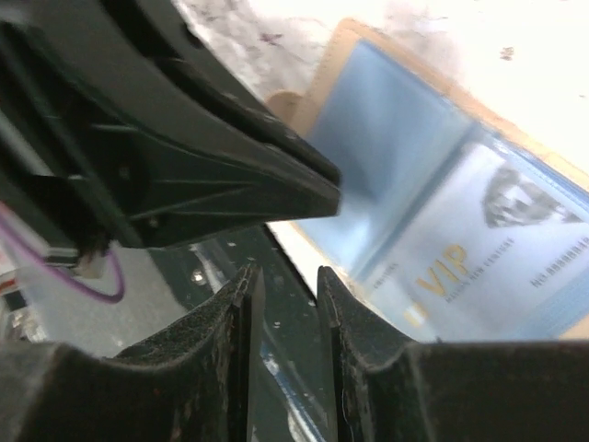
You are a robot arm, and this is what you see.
how far is it the spot at pixel (321, 230) to the spot at pixel (391, 146)
Use centimeters.
Answer:
6.0
I want to know how far the spot at pixel (129, 330) is from the camera. Use centimeters.
Answer:
39.6
camera to the spot at pixel (309, 138) distance pls
Use centimeters.
Answer:
20.3
How far into the scene is the spot at pixel (391, 146), counting from the camera? Use centimeters.
Answer:
17.6
Need depth of the spot at pixel (502, 21) from the camera. Use centimeters.
Answer:
13.8
